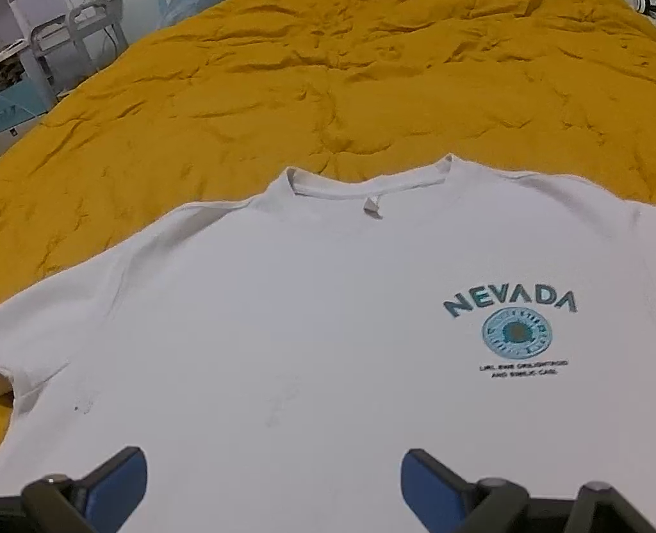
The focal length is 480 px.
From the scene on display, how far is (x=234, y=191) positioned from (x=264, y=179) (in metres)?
0.037

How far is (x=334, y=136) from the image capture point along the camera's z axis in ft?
1.969

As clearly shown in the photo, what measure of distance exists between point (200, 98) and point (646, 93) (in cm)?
80.5

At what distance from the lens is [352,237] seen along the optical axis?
1.374ft

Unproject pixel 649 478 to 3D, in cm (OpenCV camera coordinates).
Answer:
(17.6, 10.2, 19.4)

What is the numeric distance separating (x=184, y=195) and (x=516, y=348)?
1.347ft

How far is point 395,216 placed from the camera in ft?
1.409

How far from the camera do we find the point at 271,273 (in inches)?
15.59

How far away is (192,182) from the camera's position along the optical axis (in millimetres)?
575

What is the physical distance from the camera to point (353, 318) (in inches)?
13.33

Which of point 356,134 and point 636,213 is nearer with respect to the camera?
point 636,213

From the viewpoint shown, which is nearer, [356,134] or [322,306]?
[322,306]

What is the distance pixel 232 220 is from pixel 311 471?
11.68 inches

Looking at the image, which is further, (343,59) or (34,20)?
(34,20)

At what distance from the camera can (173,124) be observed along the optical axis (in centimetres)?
79.7

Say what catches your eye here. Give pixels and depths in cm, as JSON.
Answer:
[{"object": "yellow bedspread", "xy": [344, 56], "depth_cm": 93.5}, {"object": "white long-sleeved shirt", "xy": [280, 319], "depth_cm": 35.0}]

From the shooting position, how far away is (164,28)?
1308 mm

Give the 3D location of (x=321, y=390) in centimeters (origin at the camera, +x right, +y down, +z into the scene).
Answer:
(-0.4, 7.6, 28.8)
